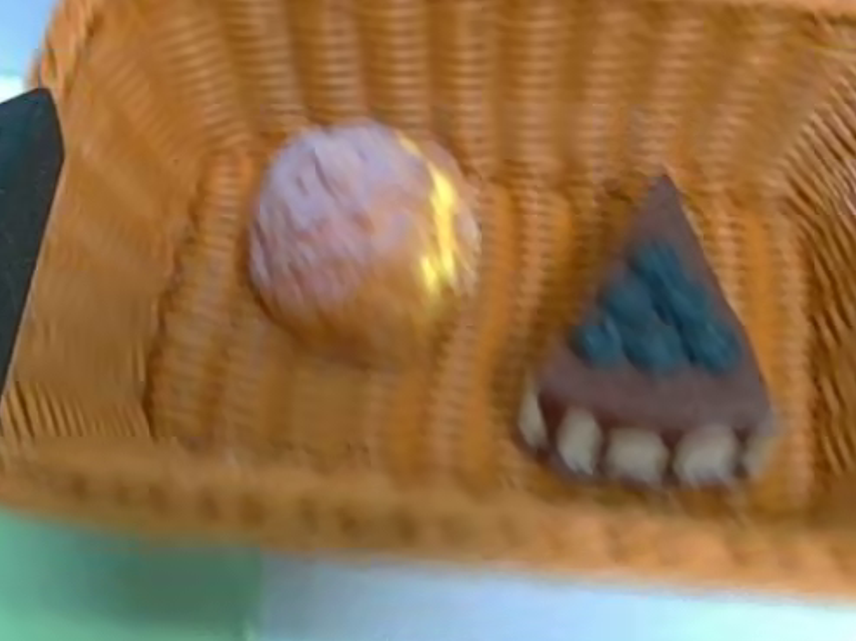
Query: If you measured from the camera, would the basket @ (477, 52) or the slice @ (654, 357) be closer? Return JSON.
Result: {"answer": "slice"}
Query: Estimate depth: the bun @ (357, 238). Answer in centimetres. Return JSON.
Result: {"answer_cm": 34}
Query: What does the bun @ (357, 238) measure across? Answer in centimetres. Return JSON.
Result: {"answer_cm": 7}
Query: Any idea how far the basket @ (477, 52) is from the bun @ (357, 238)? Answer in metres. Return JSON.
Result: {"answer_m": 0.09}
